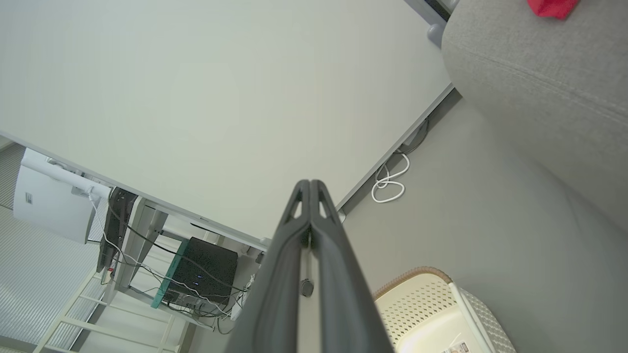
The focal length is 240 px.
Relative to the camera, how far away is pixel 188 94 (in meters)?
0.680

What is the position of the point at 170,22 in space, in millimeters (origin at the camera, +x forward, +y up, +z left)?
(577, 382, 350)

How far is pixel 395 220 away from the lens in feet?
2.466

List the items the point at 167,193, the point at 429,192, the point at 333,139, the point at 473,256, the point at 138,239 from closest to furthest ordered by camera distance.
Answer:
the point at 473,256
the point at 429,192
the point at 333,139
the point at 167,193
the point at 138,239

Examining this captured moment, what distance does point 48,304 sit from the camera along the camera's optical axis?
1837 mm

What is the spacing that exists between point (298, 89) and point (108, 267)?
139.0 centimetres

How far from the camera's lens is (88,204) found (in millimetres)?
1058

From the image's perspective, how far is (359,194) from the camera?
988 mm

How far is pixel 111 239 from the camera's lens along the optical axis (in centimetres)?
109.2

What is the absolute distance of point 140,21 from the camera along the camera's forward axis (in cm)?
57.2

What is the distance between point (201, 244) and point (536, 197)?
2.365m

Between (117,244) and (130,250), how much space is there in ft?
0.232

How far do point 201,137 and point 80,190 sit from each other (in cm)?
75.5

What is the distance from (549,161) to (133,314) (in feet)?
10.093

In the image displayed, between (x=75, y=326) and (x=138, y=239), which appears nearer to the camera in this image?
(x=138, y=239)

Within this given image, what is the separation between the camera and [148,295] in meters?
1.616

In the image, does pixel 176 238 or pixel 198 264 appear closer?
pixel 198 264

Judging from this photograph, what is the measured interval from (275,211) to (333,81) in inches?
20.97

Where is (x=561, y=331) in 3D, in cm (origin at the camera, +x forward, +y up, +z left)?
(33.7, -23.8, -38.0)

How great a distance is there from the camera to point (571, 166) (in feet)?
0.720

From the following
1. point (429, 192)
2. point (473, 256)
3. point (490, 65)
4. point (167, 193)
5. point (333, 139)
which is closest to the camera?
point (490, 65)

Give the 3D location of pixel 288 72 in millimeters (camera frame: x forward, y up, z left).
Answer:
(658, 284, 66)

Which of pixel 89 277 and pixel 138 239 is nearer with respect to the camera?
pixel 138 239
